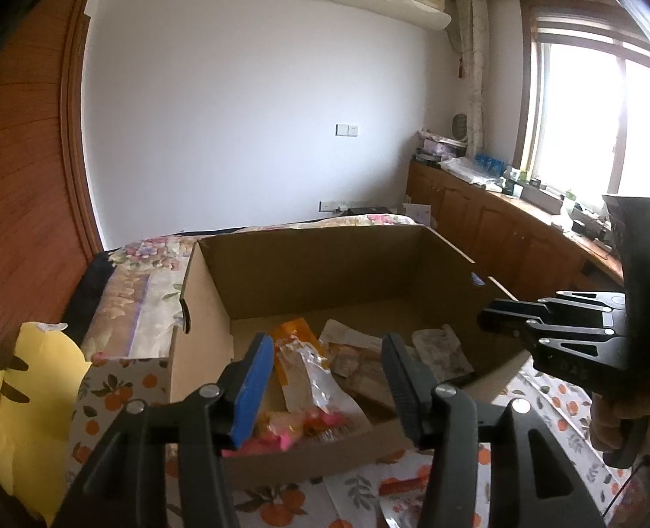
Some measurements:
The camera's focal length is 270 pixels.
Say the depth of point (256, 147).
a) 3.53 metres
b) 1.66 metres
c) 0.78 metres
b

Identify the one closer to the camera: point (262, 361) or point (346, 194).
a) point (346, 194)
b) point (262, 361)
b

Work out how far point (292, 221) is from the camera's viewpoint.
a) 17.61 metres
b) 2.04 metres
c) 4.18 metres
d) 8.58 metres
b

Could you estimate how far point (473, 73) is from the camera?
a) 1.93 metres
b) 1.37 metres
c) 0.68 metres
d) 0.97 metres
b

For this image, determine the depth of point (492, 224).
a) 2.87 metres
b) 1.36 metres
b

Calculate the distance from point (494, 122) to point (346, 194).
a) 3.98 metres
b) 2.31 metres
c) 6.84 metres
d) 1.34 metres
d

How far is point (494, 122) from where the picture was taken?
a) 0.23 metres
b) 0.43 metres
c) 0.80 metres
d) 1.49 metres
d

